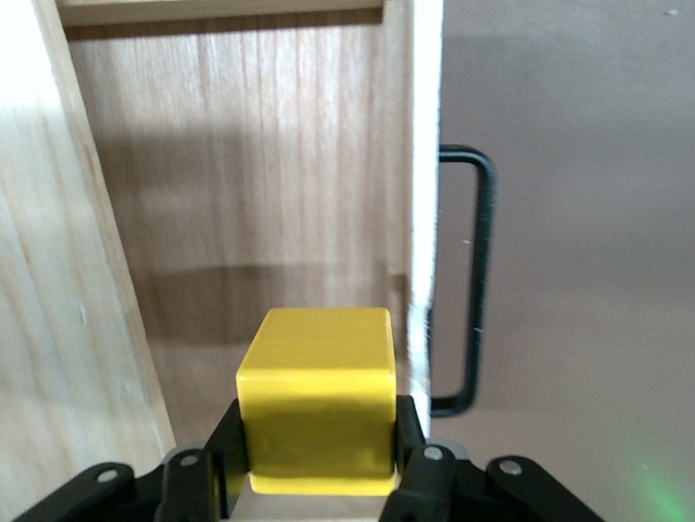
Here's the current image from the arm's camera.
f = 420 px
Question: will need to grip the block, how wide is it
Answer: 48 mm

Question: Estimate the camera's range to the block.
Answer: 128 mm

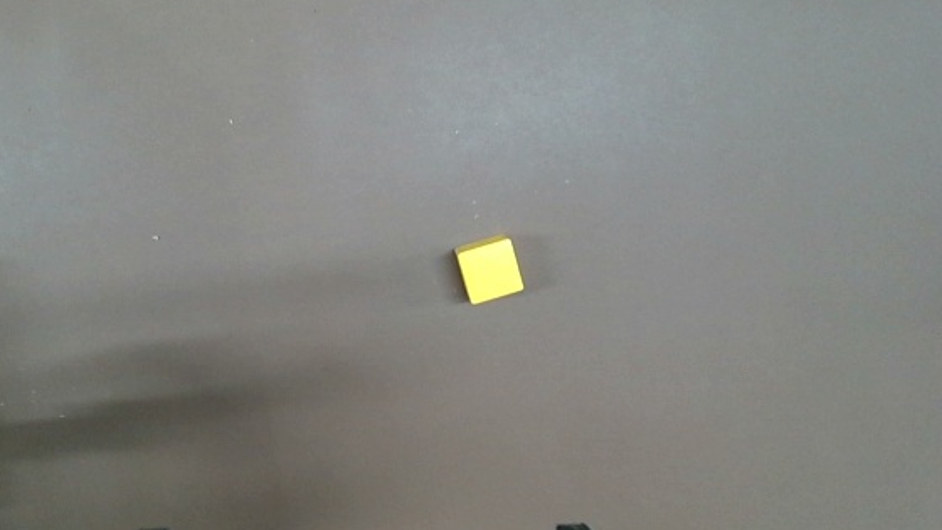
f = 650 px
Question: Estimate the camera's range to the block.
Answer: 595 mm

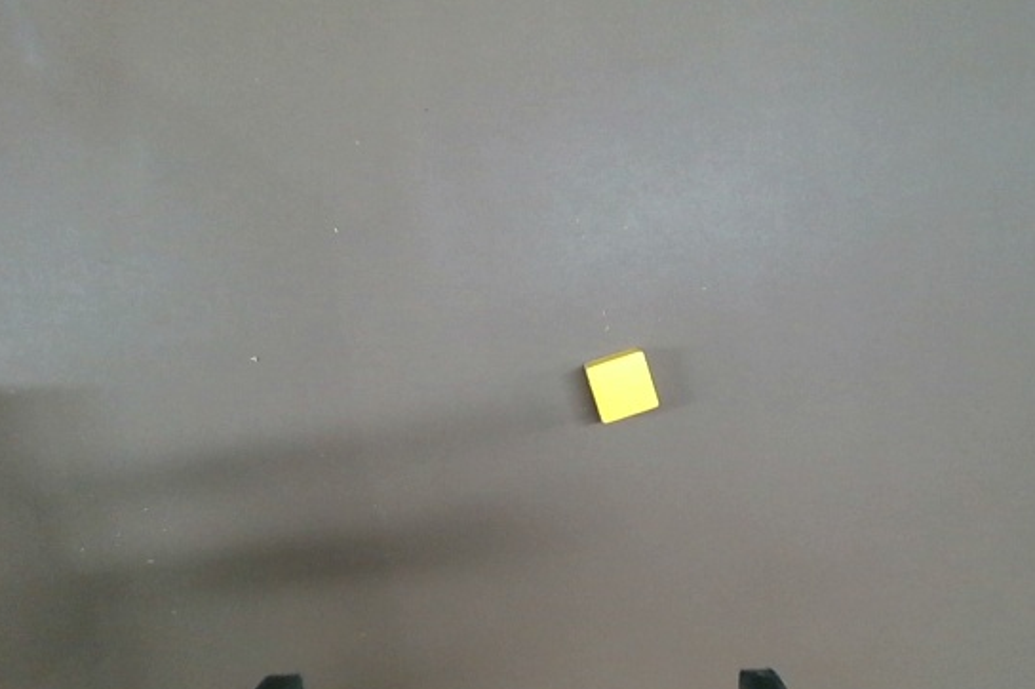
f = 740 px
Question: Estimate the camera's range to the block.
Answer: 619 mm

